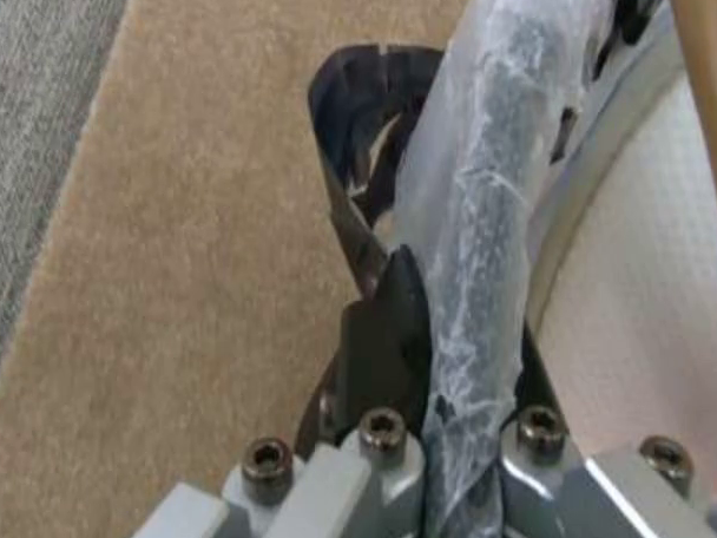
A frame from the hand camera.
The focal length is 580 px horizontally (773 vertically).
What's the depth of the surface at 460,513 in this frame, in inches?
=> 4 in
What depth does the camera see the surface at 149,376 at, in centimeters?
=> 43 cm
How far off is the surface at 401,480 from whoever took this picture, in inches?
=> 4 in
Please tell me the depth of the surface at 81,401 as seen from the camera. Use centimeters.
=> 41 cm
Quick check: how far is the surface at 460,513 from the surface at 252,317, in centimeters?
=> 37 cm
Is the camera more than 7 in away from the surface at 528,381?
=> no
